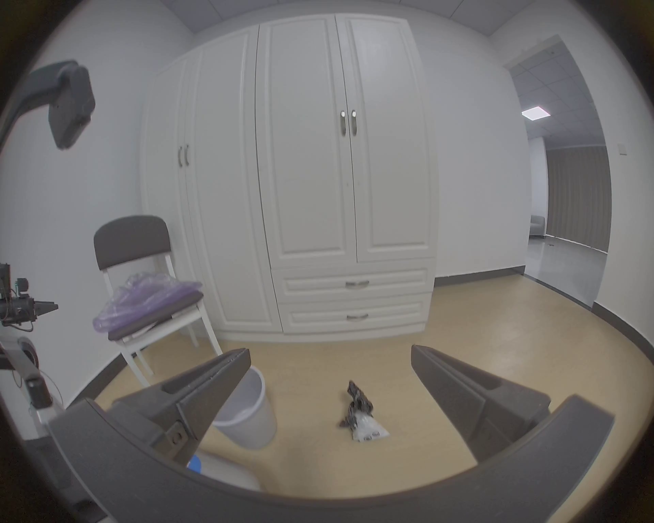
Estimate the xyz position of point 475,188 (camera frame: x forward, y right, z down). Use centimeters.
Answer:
(116.5, 127.0, -62.7)

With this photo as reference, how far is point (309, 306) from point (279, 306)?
6.09 inches

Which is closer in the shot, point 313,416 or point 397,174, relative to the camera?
point 313,416

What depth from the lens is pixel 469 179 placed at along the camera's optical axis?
1.15 meters

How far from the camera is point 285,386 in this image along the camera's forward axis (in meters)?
0.66

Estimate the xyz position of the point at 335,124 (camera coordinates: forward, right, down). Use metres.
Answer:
(0.617, 0.037, -0.565)

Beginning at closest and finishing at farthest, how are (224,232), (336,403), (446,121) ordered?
(336,403) < (224,232) < (446,121)

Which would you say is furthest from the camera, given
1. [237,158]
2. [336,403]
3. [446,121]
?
[446,121]

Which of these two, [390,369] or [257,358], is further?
[257,358]

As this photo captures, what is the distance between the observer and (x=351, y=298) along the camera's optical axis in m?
0.84

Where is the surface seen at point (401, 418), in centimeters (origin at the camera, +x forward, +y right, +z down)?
(47.1, 26.6, 55.6)

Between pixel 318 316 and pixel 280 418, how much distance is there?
492 millimetres

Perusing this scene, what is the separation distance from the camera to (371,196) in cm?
70.5

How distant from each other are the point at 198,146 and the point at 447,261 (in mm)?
1886

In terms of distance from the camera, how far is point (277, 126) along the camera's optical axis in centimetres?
61.9

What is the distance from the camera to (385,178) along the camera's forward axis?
0.68 m

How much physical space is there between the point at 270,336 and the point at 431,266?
930 millimetres

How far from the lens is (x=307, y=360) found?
0.81m

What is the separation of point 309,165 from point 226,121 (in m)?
0.46

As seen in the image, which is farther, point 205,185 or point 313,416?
point 205,185

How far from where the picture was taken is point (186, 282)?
0.60 metres

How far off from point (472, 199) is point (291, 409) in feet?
6.15

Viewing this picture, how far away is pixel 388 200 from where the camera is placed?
70.7cm
